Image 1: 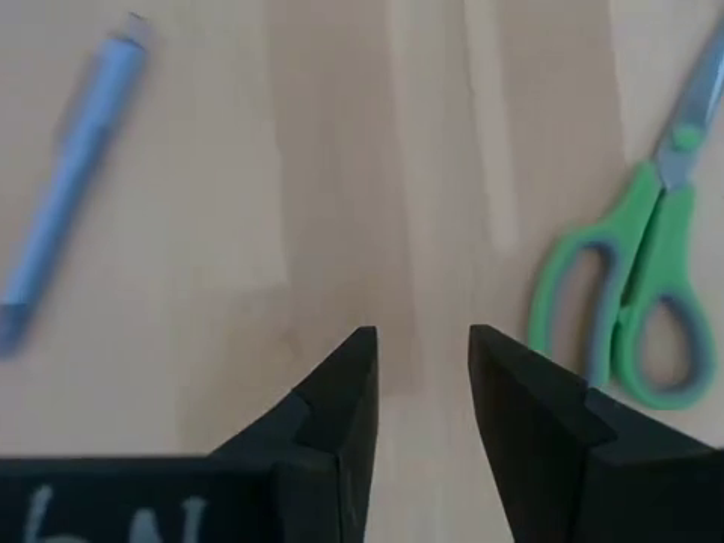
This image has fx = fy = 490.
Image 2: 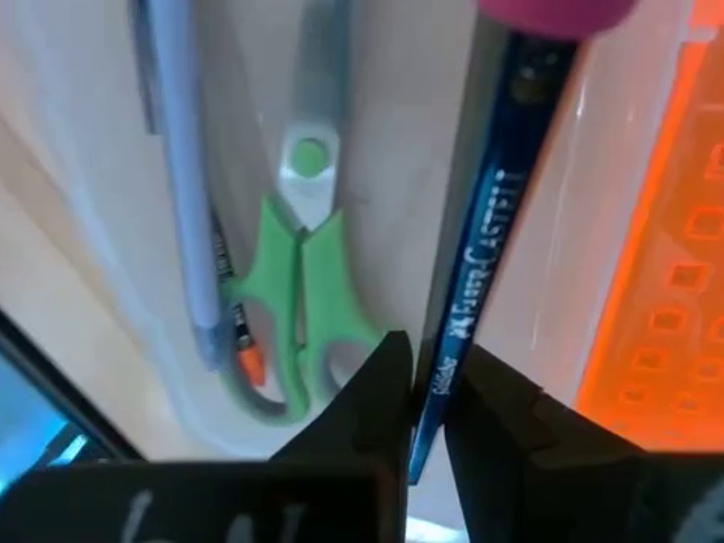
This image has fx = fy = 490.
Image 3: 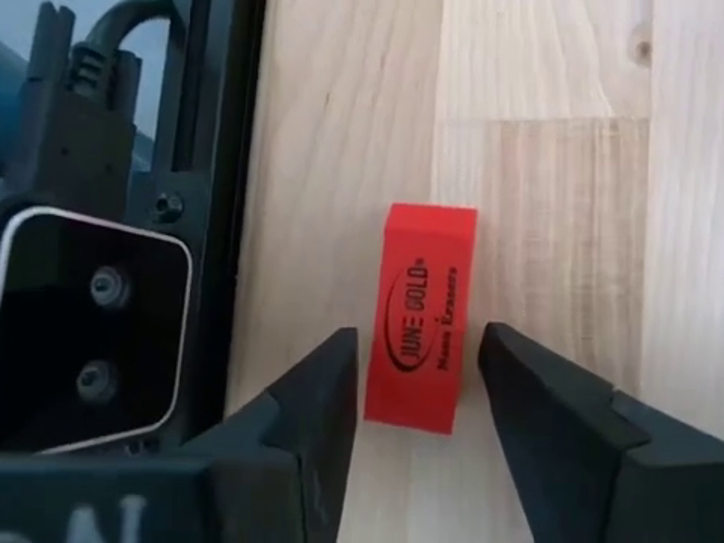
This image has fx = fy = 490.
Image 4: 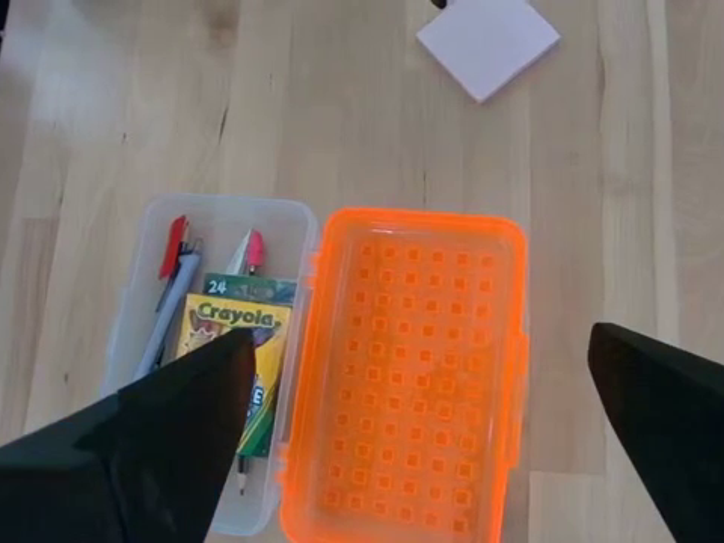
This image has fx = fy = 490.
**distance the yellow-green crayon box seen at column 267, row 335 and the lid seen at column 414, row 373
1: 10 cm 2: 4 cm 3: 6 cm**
1

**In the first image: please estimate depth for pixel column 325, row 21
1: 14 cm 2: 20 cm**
2

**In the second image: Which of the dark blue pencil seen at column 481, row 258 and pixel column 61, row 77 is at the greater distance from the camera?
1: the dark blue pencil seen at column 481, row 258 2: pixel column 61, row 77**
2

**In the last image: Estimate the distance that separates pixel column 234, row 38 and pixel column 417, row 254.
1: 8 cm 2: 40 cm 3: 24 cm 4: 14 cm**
3

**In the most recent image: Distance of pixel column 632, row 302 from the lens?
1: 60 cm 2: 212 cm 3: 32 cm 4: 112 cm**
3

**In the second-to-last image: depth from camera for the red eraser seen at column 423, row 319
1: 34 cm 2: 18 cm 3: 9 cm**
3

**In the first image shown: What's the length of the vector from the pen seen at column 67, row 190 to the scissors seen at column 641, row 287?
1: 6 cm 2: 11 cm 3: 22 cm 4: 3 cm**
3

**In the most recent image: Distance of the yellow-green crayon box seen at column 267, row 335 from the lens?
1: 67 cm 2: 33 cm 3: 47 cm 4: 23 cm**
2

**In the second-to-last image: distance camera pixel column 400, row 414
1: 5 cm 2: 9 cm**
2

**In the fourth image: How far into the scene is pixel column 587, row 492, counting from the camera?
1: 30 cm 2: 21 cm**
1

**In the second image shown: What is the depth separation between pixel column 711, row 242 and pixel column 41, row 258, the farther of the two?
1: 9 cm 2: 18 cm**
1

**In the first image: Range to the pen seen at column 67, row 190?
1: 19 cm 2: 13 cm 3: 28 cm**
1

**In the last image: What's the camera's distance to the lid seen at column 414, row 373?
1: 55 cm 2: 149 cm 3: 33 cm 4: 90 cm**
3

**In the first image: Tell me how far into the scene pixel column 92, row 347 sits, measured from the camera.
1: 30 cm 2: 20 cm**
2

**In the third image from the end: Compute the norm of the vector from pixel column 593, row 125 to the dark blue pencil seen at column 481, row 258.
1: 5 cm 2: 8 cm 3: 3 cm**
2

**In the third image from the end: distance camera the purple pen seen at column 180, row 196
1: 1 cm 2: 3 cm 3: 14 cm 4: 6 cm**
3

